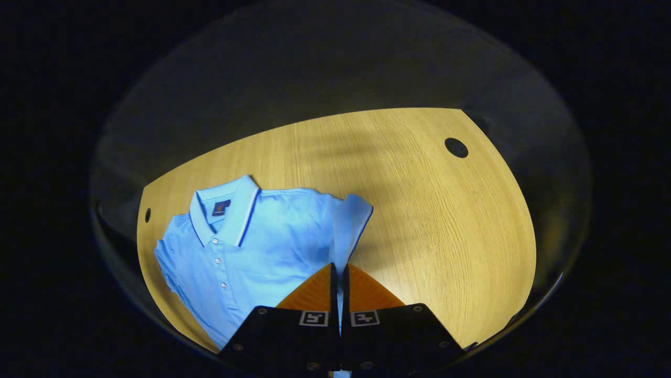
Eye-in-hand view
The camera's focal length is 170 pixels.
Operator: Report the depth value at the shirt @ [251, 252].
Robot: 0.200 m
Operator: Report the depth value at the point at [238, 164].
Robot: 0.285 m
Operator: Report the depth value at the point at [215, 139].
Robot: 0.288 m
